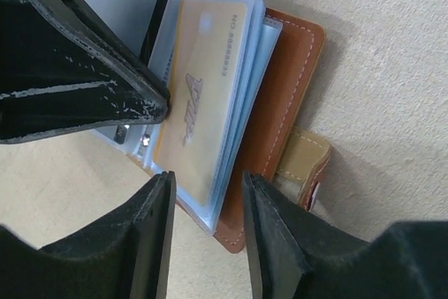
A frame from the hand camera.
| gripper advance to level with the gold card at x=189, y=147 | 2.0 cm |
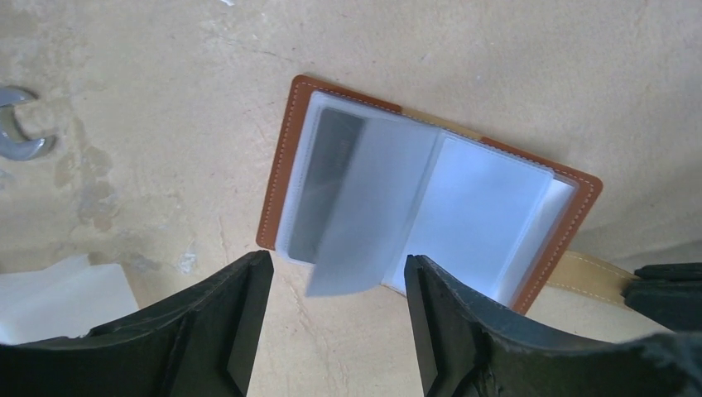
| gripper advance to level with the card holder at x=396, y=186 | 4.1 cm |
